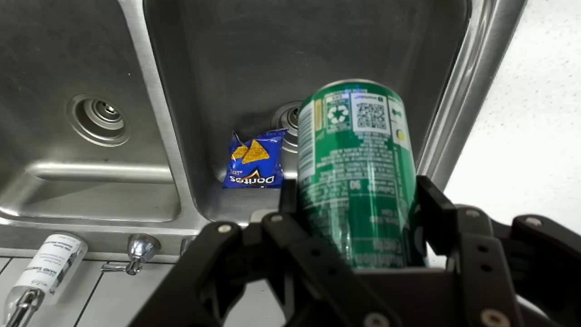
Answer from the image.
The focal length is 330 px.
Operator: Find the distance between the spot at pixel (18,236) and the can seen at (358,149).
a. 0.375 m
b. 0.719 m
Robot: b.
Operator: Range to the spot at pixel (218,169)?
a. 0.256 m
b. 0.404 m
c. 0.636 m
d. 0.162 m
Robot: c.
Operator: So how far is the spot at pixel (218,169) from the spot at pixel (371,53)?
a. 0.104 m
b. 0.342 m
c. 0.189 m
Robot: b.
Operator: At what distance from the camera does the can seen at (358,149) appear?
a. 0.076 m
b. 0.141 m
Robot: b.
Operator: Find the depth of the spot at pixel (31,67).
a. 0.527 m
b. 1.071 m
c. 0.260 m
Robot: a.
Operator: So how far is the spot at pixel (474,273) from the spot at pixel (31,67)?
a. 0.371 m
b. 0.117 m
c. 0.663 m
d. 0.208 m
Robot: c.
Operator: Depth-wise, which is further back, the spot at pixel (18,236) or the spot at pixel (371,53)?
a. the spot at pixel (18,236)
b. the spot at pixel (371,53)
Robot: a.
